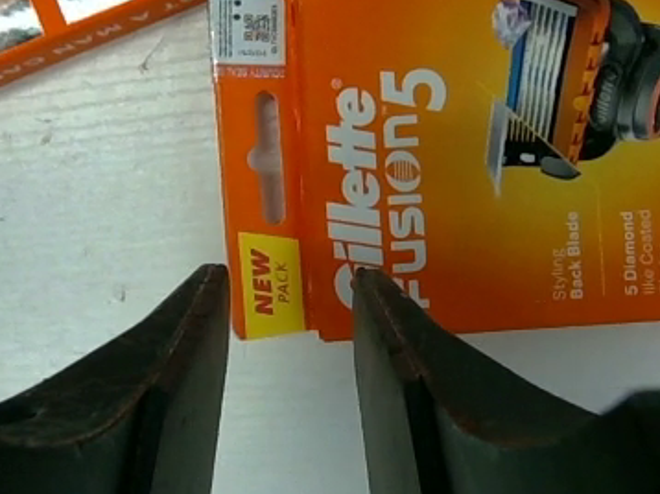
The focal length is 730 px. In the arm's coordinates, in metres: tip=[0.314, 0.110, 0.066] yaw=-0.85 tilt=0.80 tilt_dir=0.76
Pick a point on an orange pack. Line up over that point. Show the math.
Orange pack: pixel (603, 135)
Spot straight below the gripper: (287, 236)
Offset right in the picture ~ 0.083 m
Offset up in the picture ~ 0.027 m
Picture right, in the arm's axes = (cos(yaw), sin(yaw)) = (cos(-0.85), sin(-0.85)) = (0.660, -0.751)
Picture up, in the arm's axes = (-sin(yaw), cos(yaw)) = (0.751, 0.660)
Move = offset right * picture right + offset up * picture up = 0.083 * (0.660, -0.751) + 0.027 * (0.751, 0.660) = (0.075, -0.045) m
New position = tip + move = (0.314, 0.110) + (0.075, -0.045) = (0.389, 0.065) m
Length of the move = sqrt(0.075**2 + (-0.045)**2) = 0.087 m
Lined up to begin with (within 0.02 m)? 0.087 >= 0.02, so no
